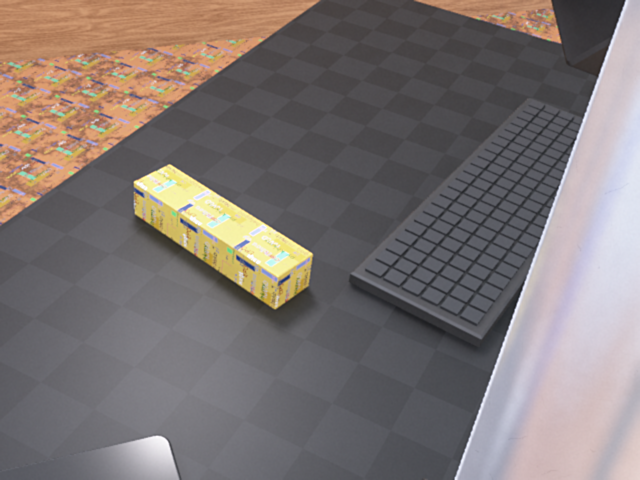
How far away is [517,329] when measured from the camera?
0.992 ft

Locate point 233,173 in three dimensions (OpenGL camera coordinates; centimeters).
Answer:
(-9.0, 6.9, -87.4)

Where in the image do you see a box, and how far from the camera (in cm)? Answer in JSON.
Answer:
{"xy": [223, 235], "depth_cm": 73.2}

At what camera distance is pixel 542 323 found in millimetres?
285

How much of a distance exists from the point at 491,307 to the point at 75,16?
8.312ft

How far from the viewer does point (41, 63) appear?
292.2cm

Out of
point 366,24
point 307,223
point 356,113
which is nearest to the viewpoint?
point 307,223

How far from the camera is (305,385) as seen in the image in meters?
0.659

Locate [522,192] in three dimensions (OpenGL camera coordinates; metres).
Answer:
(0.211, 0.050, -0.875)

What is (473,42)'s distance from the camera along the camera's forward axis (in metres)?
1.192

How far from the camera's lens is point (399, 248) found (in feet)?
2.557

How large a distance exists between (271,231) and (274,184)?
0.133 meters

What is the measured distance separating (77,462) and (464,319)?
333mm

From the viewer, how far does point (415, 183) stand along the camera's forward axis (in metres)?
0.897

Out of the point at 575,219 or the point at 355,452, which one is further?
the point at 355,452

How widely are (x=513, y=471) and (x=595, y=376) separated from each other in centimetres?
5.5

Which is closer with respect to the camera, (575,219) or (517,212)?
(575,219)

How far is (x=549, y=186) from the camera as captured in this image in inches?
35.14
